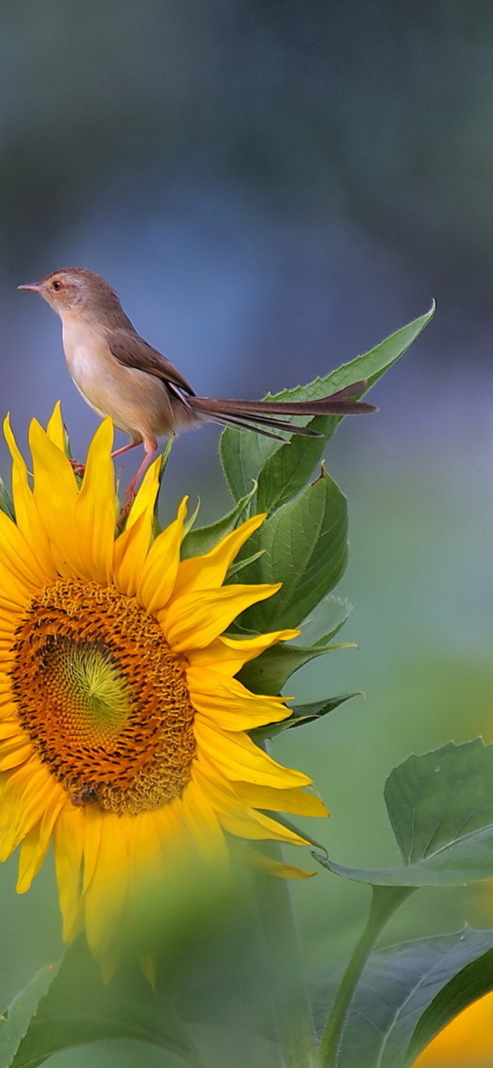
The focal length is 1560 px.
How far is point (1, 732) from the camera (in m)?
0.572
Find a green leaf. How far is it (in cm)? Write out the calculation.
Location: (299, 450)
Edges: (233, 494), (433, 304)
Span in the image = √((433 - 233)² + (494 - 304)²) = 276 px
True span ≈ 9.4 cm
Distance from the camera = focal length · true span / span in the image = 1560 · 9.4 / 276 = 53.1 cm
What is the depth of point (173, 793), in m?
0.537
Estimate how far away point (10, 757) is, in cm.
56.9
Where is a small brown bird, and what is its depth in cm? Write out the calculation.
Location: (153, 376)
Edges: (21, 286), (316, 434)
Span in the image = √((316 - 21)² + (434 - 286)²) = 330 px
True span ≈ 12.8 cm
Distance from the camera = focal length · true span / span in the image = 1560 · 12.8 / 330 = 60.5 cm
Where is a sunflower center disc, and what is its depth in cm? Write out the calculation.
Location: (103, 697)
Edges: (54, 585), (153, 807)
Span in the image = √((153 - 54)² + (807 - 585)²) = 243 px
True span ≈ 8.7 cm
Distance from the camera = focal length · true span / span in the image = 1560 · 8.7 / 243 = 55.9 cm
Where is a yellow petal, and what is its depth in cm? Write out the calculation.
Location: (98, 506)
Edges: (96, 581), (105, 419)
Span in the image = √((105 - 96)² + (581 - 419)²) = 162 px
True span ≈ 5.7 cm
Distance from the camera = focal length · true span / span in the image = 1560 · 5.7 / 162 = 54.9 cm
